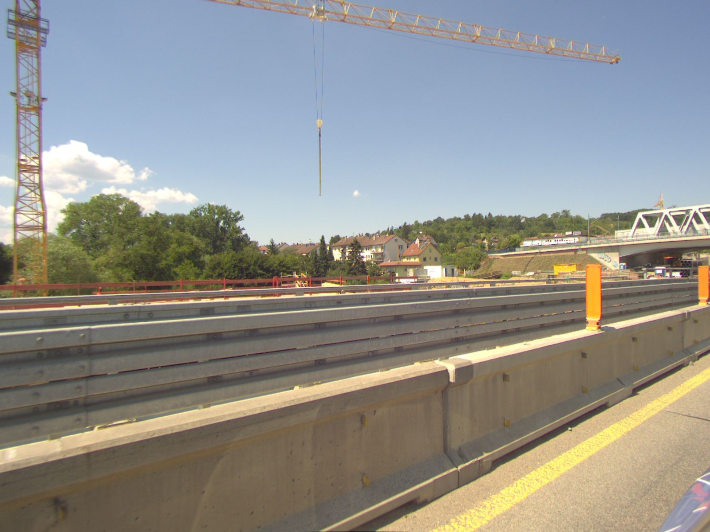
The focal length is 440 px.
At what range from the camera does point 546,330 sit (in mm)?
6409

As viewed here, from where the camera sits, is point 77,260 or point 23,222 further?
point 77,260

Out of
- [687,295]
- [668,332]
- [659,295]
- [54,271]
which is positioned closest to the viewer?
[668,332]

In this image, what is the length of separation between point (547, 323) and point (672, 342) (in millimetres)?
1740

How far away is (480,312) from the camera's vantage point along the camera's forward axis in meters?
5.45

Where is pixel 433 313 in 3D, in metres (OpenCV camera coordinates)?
(0.90, 0.52, 5.01)

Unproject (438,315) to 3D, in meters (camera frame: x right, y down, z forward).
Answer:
(0.95, 0.55, 4.98)

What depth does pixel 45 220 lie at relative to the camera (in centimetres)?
3431

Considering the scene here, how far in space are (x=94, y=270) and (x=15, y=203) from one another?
3530 cm

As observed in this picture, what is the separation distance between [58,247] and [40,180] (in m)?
22.9

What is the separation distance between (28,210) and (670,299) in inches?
1579

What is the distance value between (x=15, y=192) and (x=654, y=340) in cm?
4079

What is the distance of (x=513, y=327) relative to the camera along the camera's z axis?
19.5ft

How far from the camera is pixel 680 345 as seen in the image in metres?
6.70

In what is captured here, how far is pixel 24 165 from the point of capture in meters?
34.1

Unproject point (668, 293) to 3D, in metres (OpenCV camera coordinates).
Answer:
(6.97, 0.59, 9.75)

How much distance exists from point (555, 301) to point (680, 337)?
6.24 feet

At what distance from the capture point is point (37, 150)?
35.2m

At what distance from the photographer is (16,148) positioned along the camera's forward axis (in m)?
33.4

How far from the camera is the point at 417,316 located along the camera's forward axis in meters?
4.82

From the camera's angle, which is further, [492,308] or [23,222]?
[23,222]

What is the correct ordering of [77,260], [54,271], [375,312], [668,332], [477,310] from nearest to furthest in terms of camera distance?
1. [375,312]
2. [477,310]
3. [668,332]
4. [54,271]
5. [77,260]

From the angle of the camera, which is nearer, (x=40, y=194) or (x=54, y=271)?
(x=40, y=194)
